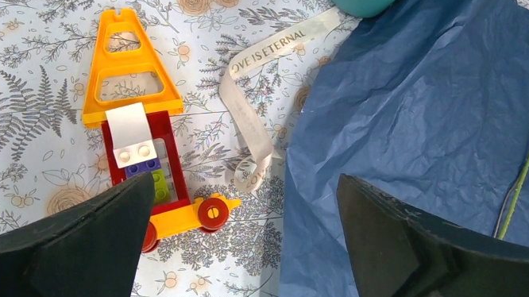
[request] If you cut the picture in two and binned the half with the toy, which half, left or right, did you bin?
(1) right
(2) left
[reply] (2) left
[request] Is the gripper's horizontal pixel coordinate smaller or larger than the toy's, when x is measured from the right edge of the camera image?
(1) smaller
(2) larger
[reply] (1) smaller
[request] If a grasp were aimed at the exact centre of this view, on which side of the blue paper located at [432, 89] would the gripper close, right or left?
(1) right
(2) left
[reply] (2) left
